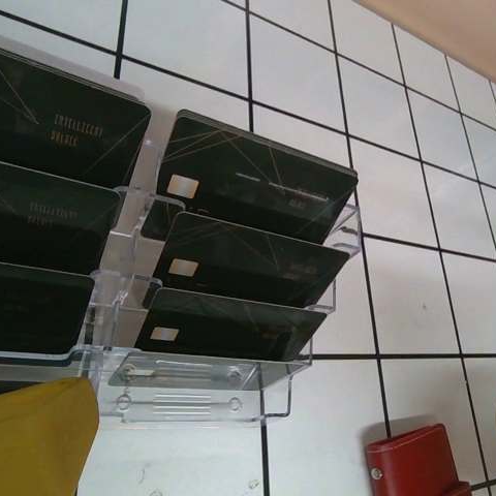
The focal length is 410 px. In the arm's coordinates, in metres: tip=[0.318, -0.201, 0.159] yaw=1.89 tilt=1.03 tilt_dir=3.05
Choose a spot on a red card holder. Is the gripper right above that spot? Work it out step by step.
Red card holder: at (411, 464)
Going straight down, the gripper lands at: (134, 421)
Error right in the image ≈ 0.177 m
Error up in the image ≈ -0.023 m
Image right, in the arm's axes = (cos(yaw), sin(yaw)) = (cos(1.89), sin(1.89)) = (-0.314, 0.949)
Image up, in the arm's axes = (-sin(yaw), cos(yaw)) = (-0.949, -0.314)
Move = error right * image right + error up * image up = 0.177 * (-0.314, 0.949) + (-0.023) * (-0.949, -0.314) = (-0.034, 0.175) m
Target = tip + move = (0.318, -0.201) + (-0.034, 0.175) = (0.284, -0.026) m
Distance to move = sqrt((-0.034)^2 + 0.175^2) = 0.178 m
Lined up (within 0.02 m)? 0.178 >= 0.02, so no
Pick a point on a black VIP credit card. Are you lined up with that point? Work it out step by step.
Black VIP credit card: at (186, 322)
Going straight down, the gripper lands at: (134, 421)
Error right in the image ≈ 0.003 m
Error up in the image ≈ 0.039 m
Image right, in the arm's axes = (cos(yaw), sin(yaw)) = (cos(1.89), sin(1.89)) = (-0.314, 0.949)
Image up, in the arm's axes = (-sin(yaw), cos(yaw)) = (-0.949, -0.314)
Move = error right * image right + error up * image up = 0.003 * (-0.314, 0.949) + 0.039 * (-0.949, -0.314) = (-0.038, -0.009) m
Target = tip + move = (0.318, -0.201) + (-0.038, -0.009) = (0.280, -0.210) m
Distance to move = sqrt((-0.038)^2 + (-0.009)^2) = 0.039 m
Lined up (within 0.02 m)? 0.039 >= 0.02, so no
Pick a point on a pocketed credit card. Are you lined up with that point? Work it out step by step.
Pocketed credit card: at (216, 257)
Going straight down, the gripper lands at: (134, 421)
Error right in the image ≈ 0.005 m
Error up in the image ≈ 0.063 m
Image right, in the arm's axes = (cos(yaw), sin(yaw)) = (cos(1.89), sin(1.89)) = (-0.314, 0.949)
Image up, in the arm's axes = (-sin(yaw), cos(yaw)) = (-0.949, -0.314)
Move = error right * image right + error up * image up = 0.005 * (-0.314, 0.949) + 0.063 * (-0.949, -0.314) = (-0.061, -0.015) m
Target = tip + move = (0.318, -0.201) + (-0.061, -0.015) = (0.257, -0.216) m
Distance to move = sqrt((-0.061)^2 + (-0.015)^2) = 0.063 m
Lined up (within 0.02 m)? 0.063 >= 0.02, so no
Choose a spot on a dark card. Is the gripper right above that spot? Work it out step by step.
Dark card: at (21, 309)
Going straight down, the gripper lands at: (134, 421)
Error right in the image ≈ -0.060 m
Error up in the image ≈ 0.036 m
Image right, in the arm's axes = (cos(yaw), sin(yaw)) = (cos(1.89), sin(1.89)) = (-0.314, 0.949)
Image up, in the arm's axes = (-sin(yaw), cos(yaw)) = (-0.949, -0.314)
Move = error right * image right + error up * image up = -0.060 * (-0.314, 0.949) + 0.036 * (-0.949, -0.314) = (-0.015, -0.068) m
Target = tip + move = (0.318, -0.201) + (-0.015, -0.068) = (0.303, -0.269) m
Distance to move = sqrt((-0.015)^2 + (-0.068)^2) = 0.070 m
Lined up (within 0.02 m)? 0.070 >= 0.02, so no
